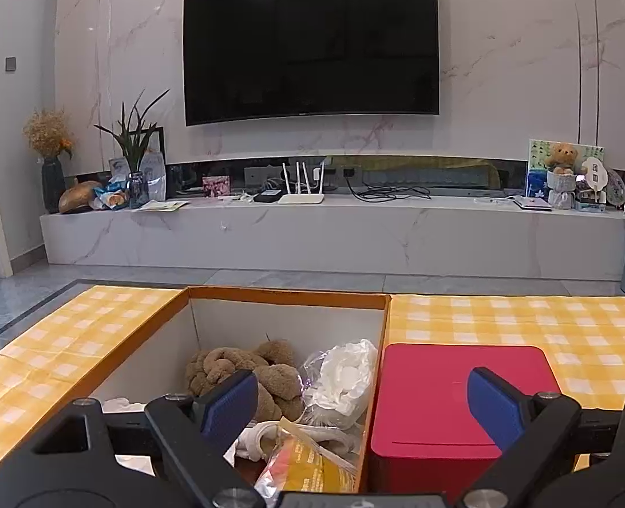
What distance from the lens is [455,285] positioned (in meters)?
1.635

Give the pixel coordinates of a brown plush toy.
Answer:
[246,361]

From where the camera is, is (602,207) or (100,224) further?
(100,224)

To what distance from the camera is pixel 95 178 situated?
224.6 cm

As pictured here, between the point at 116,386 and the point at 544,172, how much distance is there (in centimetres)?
186.0

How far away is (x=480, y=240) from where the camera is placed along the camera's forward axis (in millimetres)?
1638

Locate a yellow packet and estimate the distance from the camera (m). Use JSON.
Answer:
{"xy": [309, 467], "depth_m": 0.245}

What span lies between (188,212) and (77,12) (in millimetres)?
1511

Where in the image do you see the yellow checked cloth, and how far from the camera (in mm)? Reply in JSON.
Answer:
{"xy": [561, 333], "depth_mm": 493}

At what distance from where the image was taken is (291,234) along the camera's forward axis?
182.0cm

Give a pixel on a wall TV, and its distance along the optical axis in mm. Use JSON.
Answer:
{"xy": [312, 43], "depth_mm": 1683}

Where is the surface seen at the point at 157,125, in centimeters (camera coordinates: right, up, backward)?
(-80.9, 65.8, -204.5)

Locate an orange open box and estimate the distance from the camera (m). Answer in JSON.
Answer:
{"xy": [286, 296], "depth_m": 0.406}

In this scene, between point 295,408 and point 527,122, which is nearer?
point 295,408

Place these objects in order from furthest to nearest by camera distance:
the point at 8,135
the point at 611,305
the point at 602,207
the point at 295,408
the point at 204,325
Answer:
the point at 8,135
the point at 602,207
the point at 611,305
the point at 204,325
the point at 295,408

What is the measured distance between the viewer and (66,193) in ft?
6.813

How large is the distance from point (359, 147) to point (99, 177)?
1487 millimetres

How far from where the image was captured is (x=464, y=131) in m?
1.740

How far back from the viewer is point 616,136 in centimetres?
155.1

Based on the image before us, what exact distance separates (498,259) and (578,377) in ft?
4.365

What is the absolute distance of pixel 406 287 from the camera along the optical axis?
1649 millimetres

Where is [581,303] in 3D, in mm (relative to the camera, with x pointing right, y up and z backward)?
(412, -74, -563)

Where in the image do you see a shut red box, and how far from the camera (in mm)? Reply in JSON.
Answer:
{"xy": [455, 398], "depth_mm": 234}
